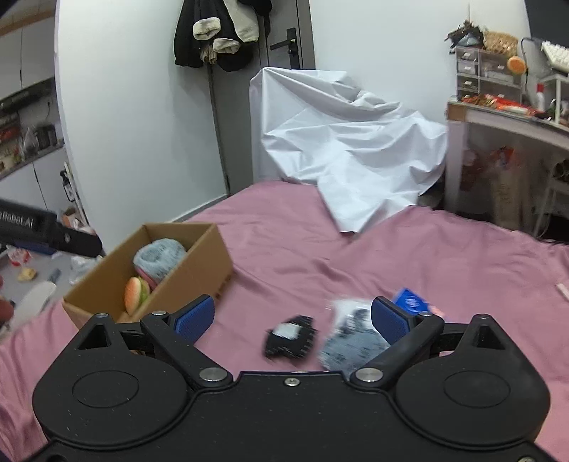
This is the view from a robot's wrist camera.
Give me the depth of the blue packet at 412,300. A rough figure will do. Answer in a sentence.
In this image, the depth of the blue packet at 412,300 is roughly 10 inches.
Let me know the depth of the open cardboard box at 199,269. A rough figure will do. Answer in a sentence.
The depth of the open cardboard box at 199,269 is 12 inches.
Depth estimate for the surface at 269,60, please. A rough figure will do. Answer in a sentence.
The surface at 269,60 sits 44 inches from the camera.
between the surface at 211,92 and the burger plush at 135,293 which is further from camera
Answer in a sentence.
Between the surface at 211,92 and the burger plush at 135,293, the object deeper in the scene is the surface at 211,92.
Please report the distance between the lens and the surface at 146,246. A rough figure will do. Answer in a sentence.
Looking through the camera, the surface at 146,246 is about 14 inches away.
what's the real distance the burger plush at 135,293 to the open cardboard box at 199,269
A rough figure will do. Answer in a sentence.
Taking depth into account, the burger plush at 135,293 and the open cardboard box at 199,269 are 4 inches apart.
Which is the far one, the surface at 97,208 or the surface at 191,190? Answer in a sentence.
Out of the surface at 97,208 and the surface at 191,190, the one further from the camera is the surface at 191,190.
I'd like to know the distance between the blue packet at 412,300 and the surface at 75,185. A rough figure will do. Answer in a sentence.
A straight line from the blue packet at 412,300 to the surface at 75,185 would be 65 inches long.
